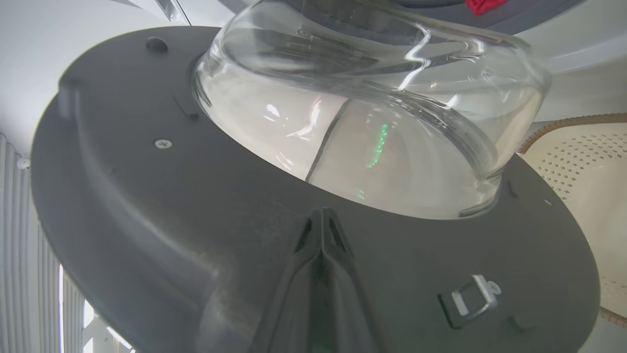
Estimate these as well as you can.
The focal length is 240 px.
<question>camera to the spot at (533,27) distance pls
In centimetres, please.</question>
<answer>approximately 25.3 cm</answer>
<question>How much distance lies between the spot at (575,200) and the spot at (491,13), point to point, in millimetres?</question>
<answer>approximately 280 mm</answer>
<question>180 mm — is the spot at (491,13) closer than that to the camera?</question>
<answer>no</answer>
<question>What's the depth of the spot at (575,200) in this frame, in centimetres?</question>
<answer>approximately 32.1 cm</answer>
